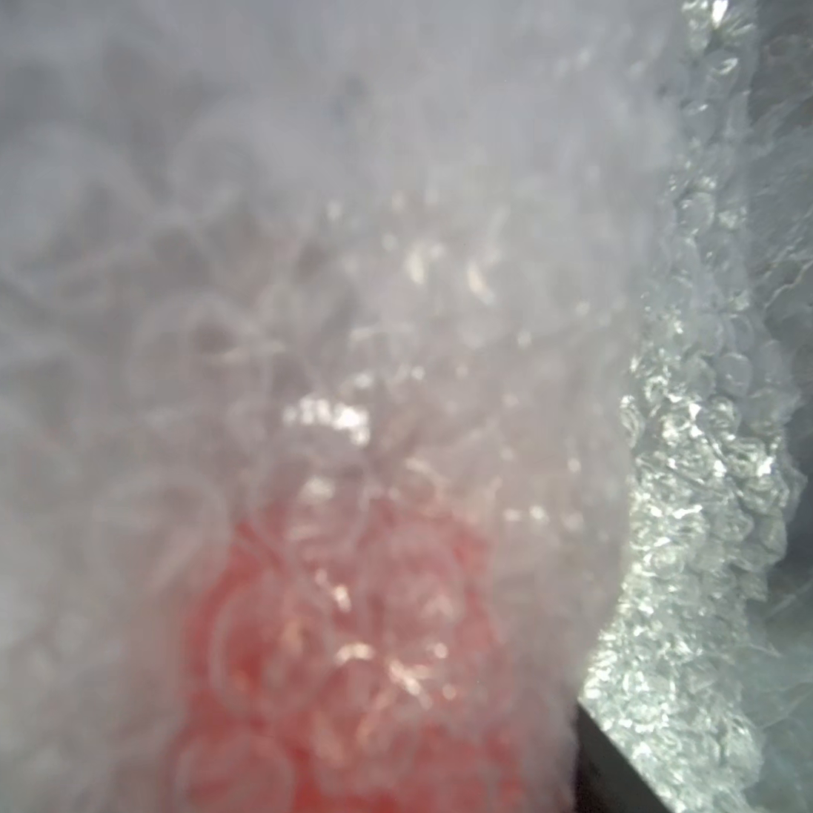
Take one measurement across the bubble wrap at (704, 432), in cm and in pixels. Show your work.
Actual span ≈ 4.5 cm
Endpoints: (626, 423), (785, 442)
Apparent span = √((785 − 626)² + (442 − 423)²) = 160 px
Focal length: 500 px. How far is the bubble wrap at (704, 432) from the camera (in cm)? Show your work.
Distance = focal length × actual span ÷ apparent span = 500 × 4.5 ÷ 160 = 14.1 cm
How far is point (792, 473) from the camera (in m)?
0.14
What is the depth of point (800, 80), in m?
0.12
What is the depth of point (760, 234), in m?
0.12
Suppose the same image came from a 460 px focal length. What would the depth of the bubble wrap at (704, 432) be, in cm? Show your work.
Distance = focal length × actual span ÷ apparent span = 460 × 4.5 ÷ 160 = 12.9 cm
